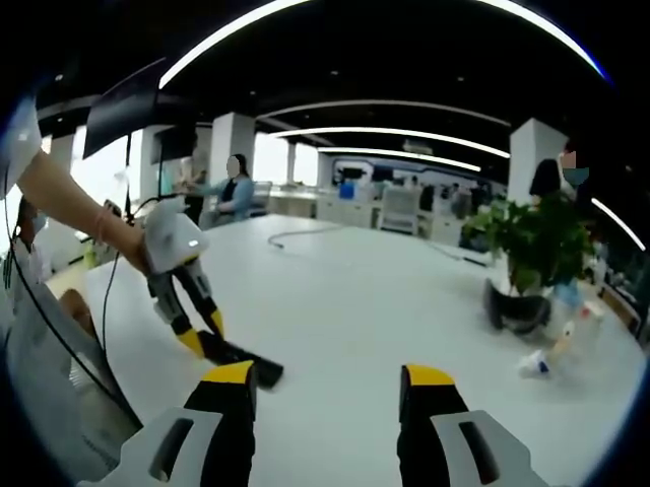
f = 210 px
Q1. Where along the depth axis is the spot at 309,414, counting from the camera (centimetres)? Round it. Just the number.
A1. 19

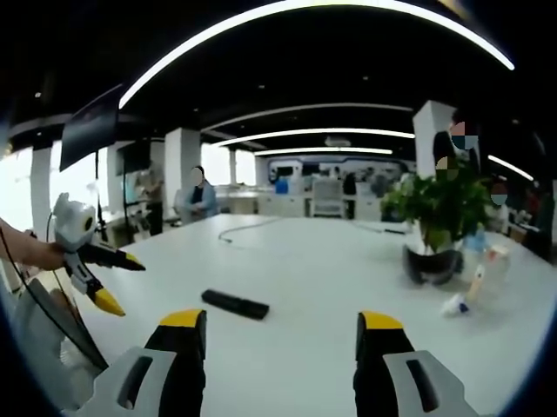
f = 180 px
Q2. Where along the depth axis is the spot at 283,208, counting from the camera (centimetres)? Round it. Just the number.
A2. 281

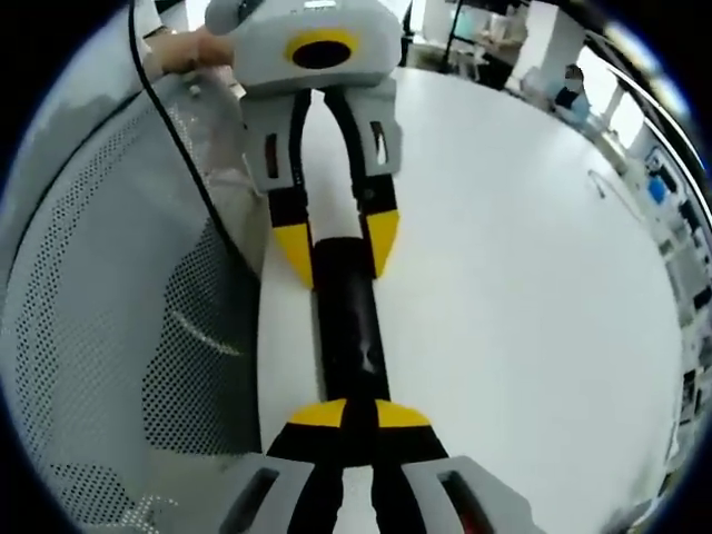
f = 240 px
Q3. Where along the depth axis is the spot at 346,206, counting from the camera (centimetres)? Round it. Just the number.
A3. 20

